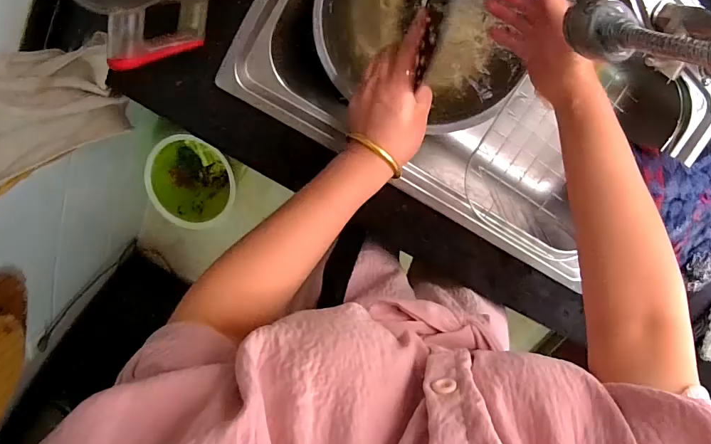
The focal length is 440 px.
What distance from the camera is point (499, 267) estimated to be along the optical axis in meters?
0.578

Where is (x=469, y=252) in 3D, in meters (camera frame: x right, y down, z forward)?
(0.153, 0.041, 0.579)

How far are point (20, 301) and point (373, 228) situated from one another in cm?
65.4

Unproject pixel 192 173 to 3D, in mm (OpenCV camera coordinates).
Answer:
(-459, -132, 1165)

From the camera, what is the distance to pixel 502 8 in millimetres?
405

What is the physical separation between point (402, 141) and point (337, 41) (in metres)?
0.225

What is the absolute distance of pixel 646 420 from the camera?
0.627 feet

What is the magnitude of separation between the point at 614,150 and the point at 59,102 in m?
0.577

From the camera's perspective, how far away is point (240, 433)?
0.173m

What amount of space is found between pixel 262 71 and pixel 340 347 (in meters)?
0.334

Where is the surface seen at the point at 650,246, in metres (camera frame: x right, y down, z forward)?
(0.226, 0.021, 0.282)

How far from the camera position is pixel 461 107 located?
56.9 centimetres

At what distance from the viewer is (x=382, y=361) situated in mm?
262

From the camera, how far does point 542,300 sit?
0.583 m

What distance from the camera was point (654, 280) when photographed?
0.274 meters

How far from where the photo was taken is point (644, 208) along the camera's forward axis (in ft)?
0.962
